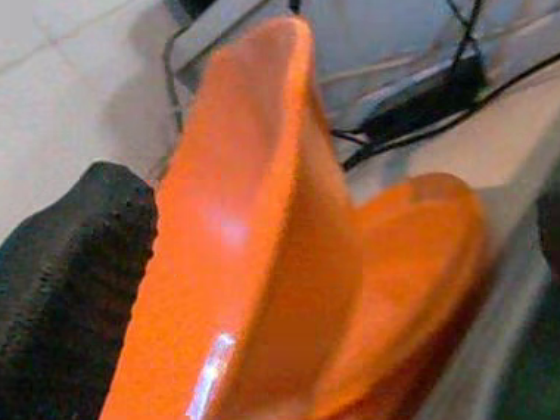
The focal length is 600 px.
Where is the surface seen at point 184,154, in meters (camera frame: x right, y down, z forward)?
(-0.050, -0.030, 0.315)

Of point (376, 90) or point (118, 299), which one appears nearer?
point (118, 299)

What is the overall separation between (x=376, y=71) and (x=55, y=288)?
1.989 ft

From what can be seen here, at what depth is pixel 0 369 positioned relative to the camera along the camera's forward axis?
2.43 inches

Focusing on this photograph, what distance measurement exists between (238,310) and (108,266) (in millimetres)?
54

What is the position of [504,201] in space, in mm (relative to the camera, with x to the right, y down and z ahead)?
(139, -5, 357)

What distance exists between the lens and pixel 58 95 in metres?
0.83

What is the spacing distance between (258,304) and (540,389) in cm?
17.2

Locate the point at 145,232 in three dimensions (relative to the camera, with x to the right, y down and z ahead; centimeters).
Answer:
(-2.1, 0.3, 9.4)

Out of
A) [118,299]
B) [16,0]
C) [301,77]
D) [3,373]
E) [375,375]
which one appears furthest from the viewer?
[16,0]

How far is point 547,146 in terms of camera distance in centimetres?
37.9

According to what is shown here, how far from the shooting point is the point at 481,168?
1.370 feet

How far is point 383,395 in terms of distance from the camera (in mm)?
267

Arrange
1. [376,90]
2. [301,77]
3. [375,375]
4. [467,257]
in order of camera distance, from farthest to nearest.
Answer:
[376,90]
[467,257]
[375,375]
[301,77]

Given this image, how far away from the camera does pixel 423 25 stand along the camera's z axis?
553 mm

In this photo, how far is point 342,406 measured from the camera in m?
0.26

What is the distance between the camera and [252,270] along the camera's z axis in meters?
0.13

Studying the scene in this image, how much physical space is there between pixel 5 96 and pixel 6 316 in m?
0.82

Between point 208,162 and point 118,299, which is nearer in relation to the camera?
point 118,299

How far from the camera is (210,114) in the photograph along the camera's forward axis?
0.991 ft

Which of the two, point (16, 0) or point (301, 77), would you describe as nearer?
point (301, 77)

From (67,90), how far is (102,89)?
0.159 feet

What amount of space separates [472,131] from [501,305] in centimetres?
24.2
